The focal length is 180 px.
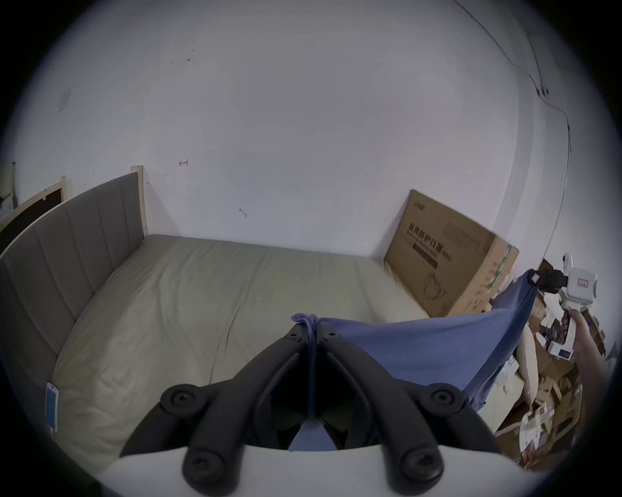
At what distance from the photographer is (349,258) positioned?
1.081 m

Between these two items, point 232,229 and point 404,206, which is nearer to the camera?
point 232,229

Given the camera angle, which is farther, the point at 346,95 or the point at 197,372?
the point at 346,95

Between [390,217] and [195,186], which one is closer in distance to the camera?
[195,186]

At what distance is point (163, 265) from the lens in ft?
2.050

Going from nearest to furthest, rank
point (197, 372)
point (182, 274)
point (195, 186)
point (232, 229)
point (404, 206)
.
point (197, 372) → point (182, 274) → point (195, 186) → point (232, 229) → point (404, 206)

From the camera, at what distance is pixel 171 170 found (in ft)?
2.235

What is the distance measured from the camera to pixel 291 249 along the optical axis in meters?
1.005

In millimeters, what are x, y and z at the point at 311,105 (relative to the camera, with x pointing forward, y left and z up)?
(679, -1, 663)

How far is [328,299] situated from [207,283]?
0.476 m

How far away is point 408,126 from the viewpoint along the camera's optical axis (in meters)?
0.786

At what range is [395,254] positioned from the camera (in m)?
1.104

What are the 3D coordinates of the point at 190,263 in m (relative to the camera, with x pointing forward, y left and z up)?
(0.688, 0.522, -0.063)

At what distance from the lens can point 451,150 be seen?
88.5 centimetres

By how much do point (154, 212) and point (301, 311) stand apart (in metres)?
0.929

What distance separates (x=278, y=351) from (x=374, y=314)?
2.341 feet

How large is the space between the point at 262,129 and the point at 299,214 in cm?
46.3

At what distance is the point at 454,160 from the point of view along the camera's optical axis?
92.3 centimetres

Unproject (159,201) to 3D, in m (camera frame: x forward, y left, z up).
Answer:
(0.736, 0.798, 0.253)

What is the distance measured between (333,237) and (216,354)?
836 mm

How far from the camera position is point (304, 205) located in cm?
92.7

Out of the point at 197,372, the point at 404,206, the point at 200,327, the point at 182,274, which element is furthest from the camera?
the point at 404,206

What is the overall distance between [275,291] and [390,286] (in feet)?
1.985
